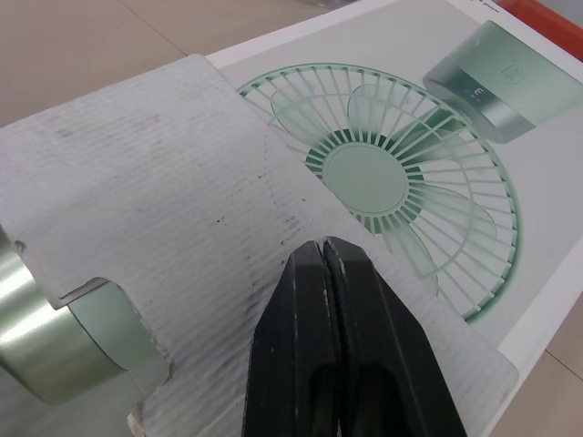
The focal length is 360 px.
### i need the depth for point (x=439, y=316)
Measure in centimeters.
9.7 centimeters

### Now determine: point (x=208, y=289) or point (x=547, y=261), which is farther from the camera?
Point (x=547, y=261)

### Compute the depth of point (x=312, y=306) in camera coordinates. Measure in centimeters.
7.0 centimeters

